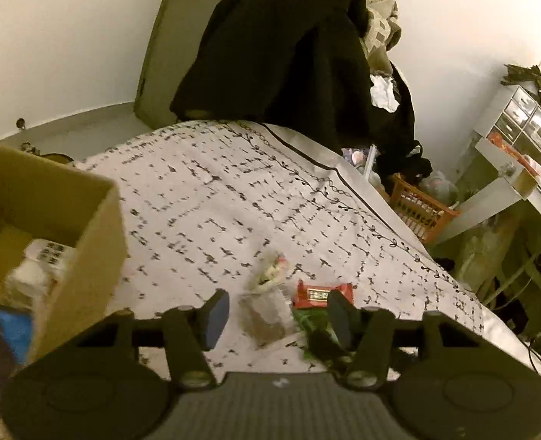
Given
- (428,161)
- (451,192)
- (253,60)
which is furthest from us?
(428,161)

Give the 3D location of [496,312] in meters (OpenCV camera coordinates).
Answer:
(0.715, 0.287, 0.653)

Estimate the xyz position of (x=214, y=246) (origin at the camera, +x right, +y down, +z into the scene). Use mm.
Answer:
(-58, 27, 291)

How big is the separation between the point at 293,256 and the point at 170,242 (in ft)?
0.43

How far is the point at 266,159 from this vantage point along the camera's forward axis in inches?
17.42

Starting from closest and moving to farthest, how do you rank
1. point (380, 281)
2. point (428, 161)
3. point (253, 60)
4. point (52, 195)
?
point (52, 195), point (380, 281), point (253, 60), point (428, 161)

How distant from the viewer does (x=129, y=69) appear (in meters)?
1.15

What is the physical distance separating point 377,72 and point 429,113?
335 mm

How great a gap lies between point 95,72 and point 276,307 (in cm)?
134.0

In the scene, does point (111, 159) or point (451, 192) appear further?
point (451, 192)

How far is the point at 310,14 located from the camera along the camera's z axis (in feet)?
1.11

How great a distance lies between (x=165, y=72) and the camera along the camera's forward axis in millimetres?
1159

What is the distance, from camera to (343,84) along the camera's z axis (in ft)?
1.50

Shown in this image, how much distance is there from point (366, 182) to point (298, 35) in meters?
0.27

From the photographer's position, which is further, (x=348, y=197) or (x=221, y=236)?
(x=348, y=197)

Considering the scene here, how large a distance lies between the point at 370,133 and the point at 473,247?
0.45 m

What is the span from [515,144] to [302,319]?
0.70 m

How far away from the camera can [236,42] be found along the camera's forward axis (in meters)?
0.40

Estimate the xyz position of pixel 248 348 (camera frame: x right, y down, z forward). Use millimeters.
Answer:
(-19, 109, 225)

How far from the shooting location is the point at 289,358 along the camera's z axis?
0.23 m

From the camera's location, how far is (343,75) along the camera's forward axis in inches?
17.36

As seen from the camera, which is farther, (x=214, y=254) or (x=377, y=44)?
(x=377, y=44)

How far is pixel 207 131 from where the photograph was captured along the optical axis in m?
0.43
